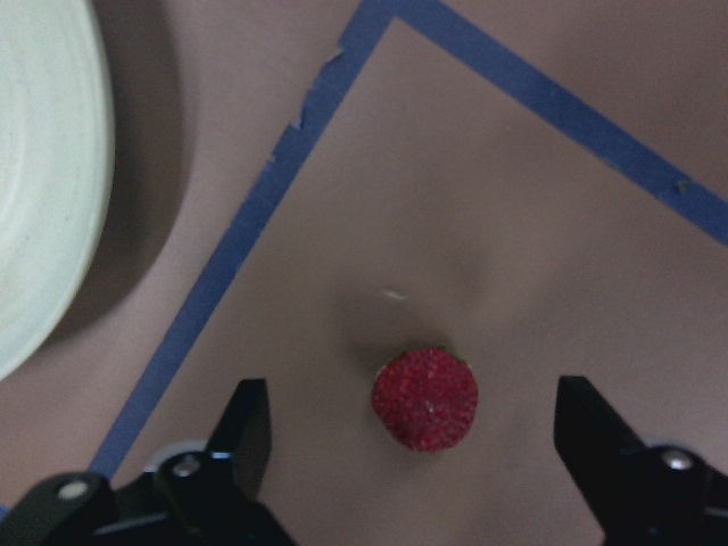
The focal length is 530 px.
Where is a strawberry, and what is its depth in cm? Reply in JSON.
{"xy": [425, 389], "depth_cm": 14.9}
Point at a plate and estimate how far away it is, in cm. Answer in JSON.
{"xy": [57, 118], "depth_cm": 14.8}
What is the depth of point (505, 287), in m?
0.165
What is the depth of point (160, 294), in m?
0.174
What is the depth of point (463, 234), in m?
0.162
